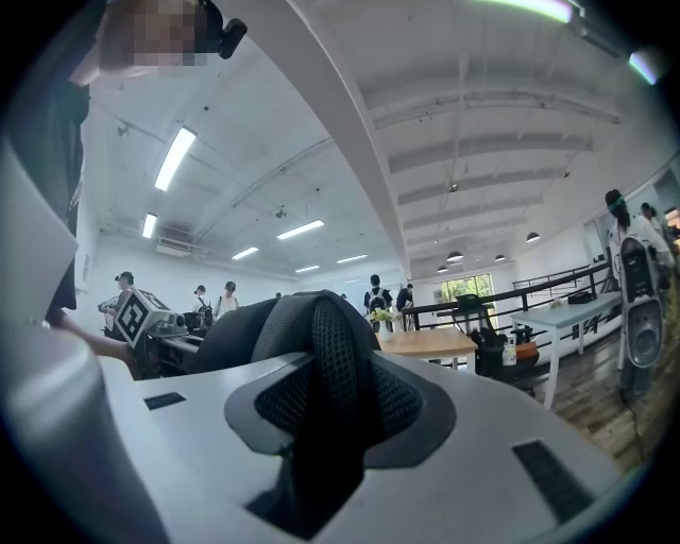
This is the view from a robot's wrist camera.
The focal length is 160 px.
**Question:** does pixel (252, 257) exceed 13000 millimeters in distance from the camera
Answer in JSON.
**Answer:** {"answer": false}

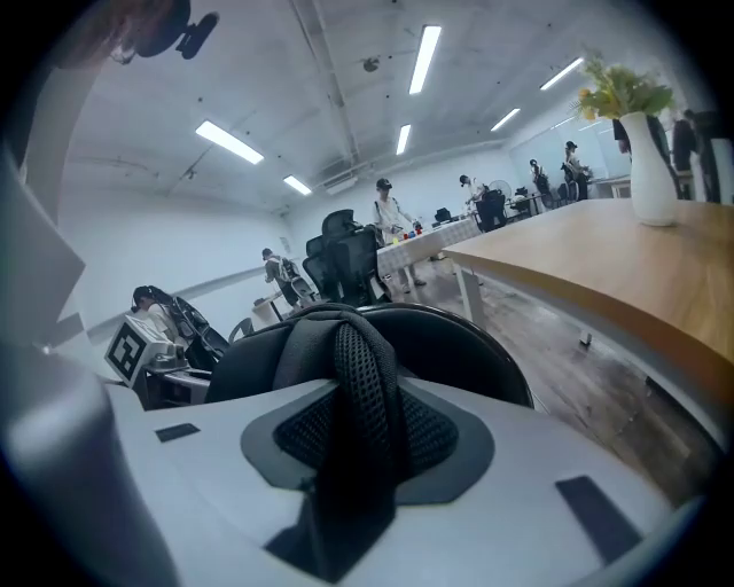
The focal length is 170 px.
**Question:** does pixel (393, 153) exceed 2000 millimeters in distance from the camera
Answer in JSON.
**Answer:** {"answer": true}

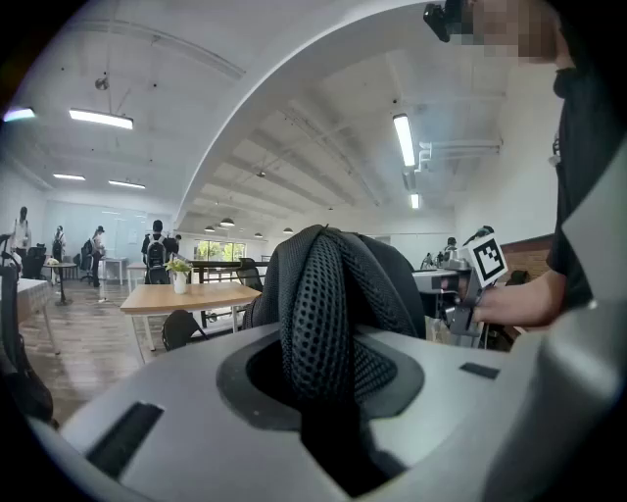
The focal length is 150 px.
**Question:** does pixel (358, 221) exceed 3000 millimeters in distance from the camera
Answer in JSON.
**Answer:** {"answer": true}

